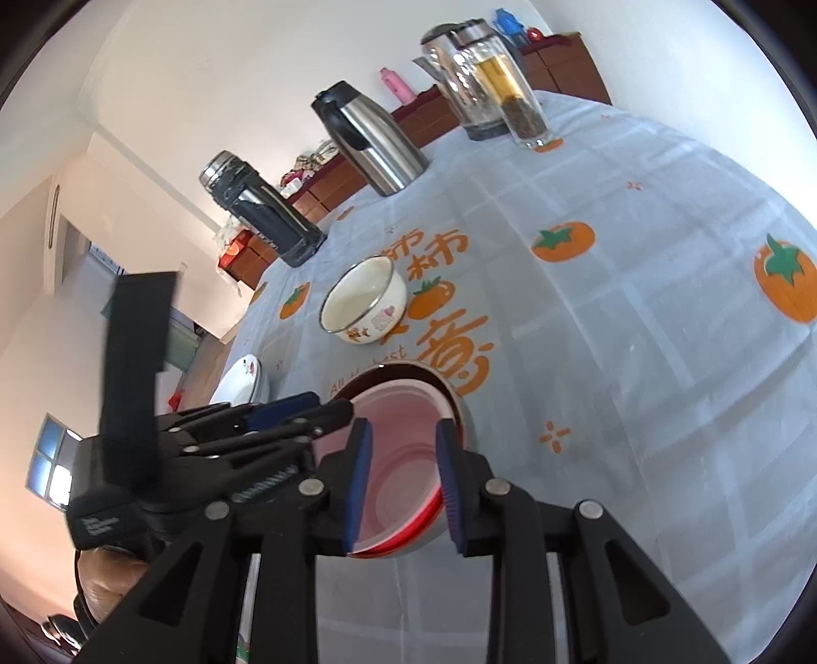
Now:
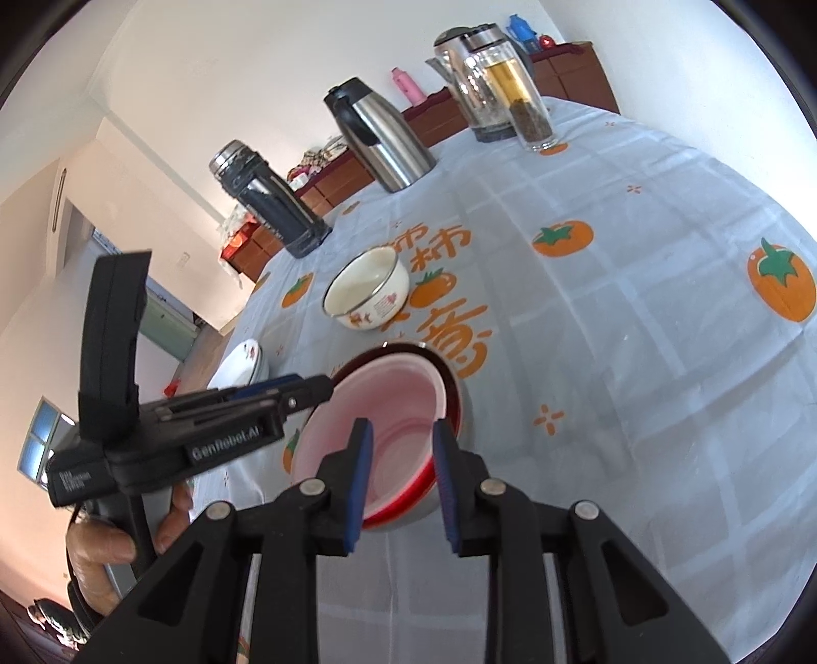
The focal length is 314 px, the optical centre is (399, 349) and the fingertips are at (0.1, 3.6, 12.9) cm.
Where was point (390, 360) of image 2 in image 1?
[392, 386]
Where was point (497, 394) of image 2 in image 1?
[500, 410]
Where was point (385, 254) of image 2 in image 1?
[381, 264]
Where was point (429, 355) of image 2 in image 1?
[431, 378]
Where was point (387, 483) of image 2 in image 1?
[394, 511]
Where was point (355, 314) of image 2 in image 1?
[353, 329]
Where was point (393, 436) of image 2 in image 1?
[399, 461]
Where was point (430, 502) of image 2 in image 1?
[438, 528]
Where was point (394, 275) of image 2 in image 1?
[391, 287]
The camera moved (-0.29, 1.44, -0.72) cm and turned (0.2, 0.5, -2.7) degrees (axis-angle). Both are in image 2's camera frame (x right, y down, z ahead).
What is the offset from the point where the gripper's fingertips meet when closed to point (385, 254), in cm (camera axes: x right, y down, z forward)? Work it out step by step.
In image 1: (381, 264)
Lens distortion: too large to triangulate
Depth by eye ≈ 35.3 cm
Right of the camera ≈ -1.6 cm
Down from the camera ≈ -11.0 cm
Offset = (right, down, depth) - fingertips = (-1.6, -11.0, 35.3) - (0.1, 3.6, 12.9) = (-1.7, -14.6, 22.4) cm
Between the fingers? no
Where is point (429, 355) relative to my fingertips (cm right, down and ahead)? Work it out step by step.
In image 1: (431, 378)
Lens distortion: small
With the camera's turn undone = (431, 378) rotated by (-0.2, -0.5, 2.7) degrees = (427, 380)
Parallax in y = 380 - 355 = 25 px
Pixels from centre = 380 - 349 = 31 px
Depth = (focal length · move down - pixels from centre · move ahead) / parallax = (314 · 1.44 - 31 · (-0.72)) / 25 = (452.16 - (-22.32)) / 25 = 474.48 / 25 = 19.0 cm
Right of the camera = (x - centre x) · depth / focal length = (429 - 399) · 19.0 / 314 = 1.8 cm
Down from the camera = (y - centre y) · depth / focal length = (355 - 349) · 19.0 / 314 = 0.4 cm
Offset = (right, down, depth) - fingertips = (1.8, 0.4, 19.0) - (0.1, 3.6, 12.9) = (1.7, -3.2, 6.1) cm
Between the fingers? no
